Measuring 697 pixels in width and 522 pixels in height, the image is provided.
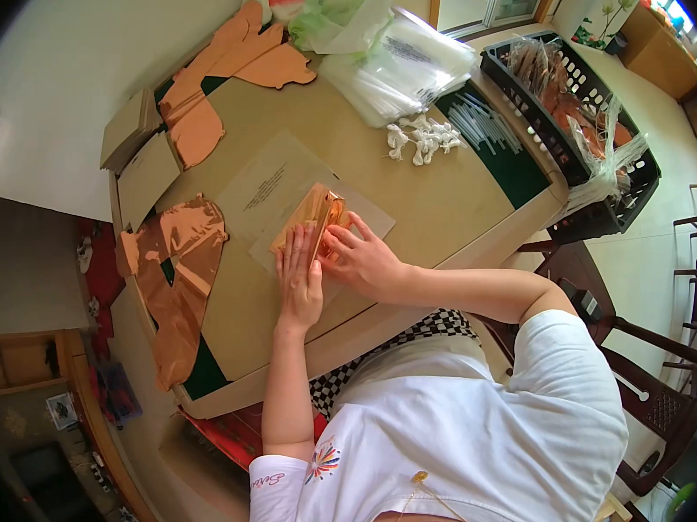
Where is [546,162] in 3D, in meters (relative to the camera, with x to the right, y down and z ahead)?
(0.371, -0.185, 0.378)

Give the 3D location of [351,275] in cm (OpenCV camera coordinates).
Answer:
(0.4, 1.9, 36.2)

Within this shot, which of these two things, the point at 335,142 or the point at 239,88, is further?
the point at 239,88

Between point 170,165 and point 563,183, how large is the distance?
0.781 m

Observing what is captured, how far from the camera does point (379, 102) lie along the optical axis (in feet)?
1.338

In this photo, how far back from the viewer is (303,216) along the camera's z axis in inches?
16.60

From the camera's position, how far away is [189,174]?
1.563 ft

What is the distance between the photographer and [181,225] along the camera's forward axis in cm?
46.4

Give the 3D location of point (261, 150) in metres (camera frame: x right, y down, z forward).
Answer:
(-0.160, -0.202, 0.448)

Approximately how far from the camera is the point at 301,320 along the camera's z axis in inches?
14.32

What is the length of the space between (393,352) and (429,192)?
0.299 meters

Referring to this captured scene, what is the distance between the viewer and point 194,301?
1.484ft

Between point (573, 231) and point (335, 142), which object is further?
point (573, 231)

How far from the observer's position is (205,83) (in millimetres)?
499

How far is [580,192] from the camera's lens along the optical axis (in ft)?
1.182

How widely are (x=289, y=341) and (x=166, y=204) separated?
0.408 metres

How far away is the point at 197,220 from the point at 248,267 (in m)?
0.150

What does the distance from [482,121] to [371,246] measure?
0.318 m

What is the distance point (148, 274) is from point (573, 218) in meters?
0.973

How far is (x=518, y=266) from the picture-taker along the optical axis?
42.31 inches
